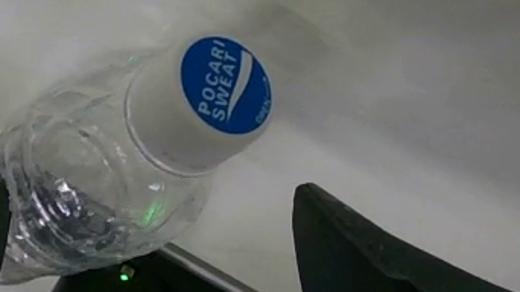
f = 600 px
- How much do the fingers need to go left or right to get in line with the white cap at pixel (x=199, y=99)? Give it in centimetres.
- Right by 1.2 cm.
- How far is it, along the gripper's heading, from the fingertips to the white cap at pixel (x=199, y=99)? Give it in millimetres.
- 7 mm.
